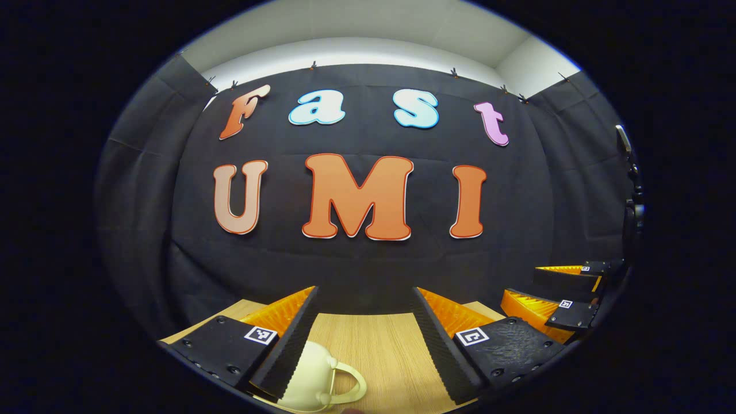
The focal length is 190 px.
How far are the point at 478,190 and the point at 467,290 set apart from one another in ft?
1.526

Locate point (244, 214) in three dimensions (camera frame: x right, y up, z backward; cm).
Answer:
(-45.1, -1.4, -57.1)

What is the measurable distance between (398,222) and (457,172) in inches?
11.81

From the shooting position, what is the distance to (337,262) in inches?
23.79

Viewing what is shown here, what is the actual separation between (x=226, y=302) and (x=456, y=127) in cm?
134.9

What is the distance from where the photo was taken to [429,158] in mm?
594

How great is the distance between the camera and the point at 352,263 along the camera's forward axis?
60.7 centimetres

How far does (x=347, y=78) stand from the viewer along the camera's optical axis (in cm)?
58.2

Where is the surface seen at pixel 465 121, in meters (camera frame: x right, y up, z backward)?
(0.408, 0.424, -0.601)

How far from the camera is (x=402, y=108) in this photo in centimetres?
58.3

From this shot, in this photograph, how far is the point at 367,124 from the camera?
58.4cm

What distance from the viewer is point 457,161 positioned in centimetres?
59.9

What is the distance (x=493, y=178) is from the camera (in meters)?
0.600

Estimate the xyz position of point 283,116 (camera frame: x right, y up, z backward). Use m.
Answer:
(-0.328, 0.419, -0.577)

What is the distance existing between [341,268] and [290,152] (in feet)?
1.620

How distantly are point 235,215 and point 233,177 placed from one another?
0.564 ft

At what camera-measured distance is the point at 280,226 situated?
0.581 m

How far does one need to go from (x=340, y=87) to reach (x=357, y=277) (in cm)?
83.4
